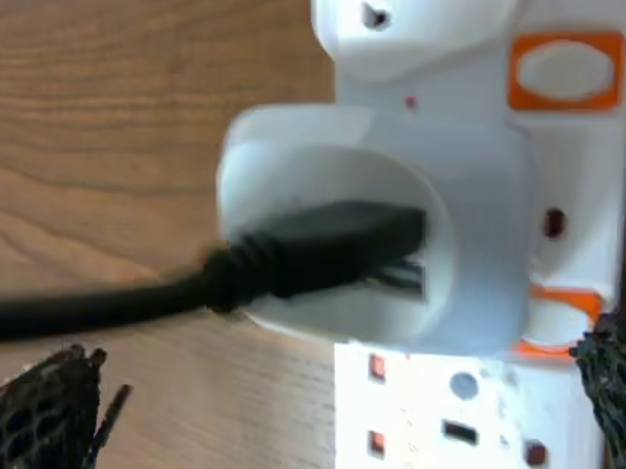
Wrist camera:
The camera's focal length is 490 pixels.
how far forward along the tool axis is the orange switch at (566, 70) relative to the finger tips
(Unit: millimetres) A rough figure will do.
About 29 millimetres, forward only.

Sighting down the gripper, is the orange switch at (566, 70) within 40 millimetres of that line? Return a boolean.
False

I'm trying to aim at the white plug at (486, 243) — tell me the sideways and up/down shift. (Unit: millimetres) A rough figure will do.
Slide 27 millimetres to the right and 31 millimetres up.

